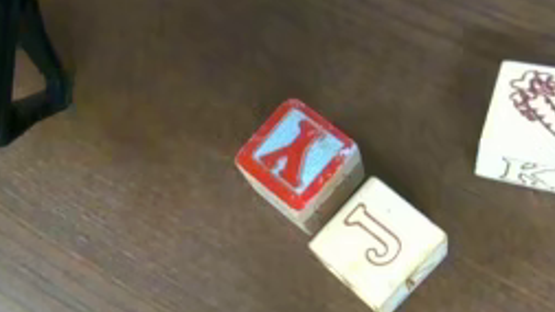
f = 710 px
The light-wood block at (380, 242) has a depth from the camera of 218 mm.
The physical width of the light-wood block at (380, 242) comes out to 32 mm.
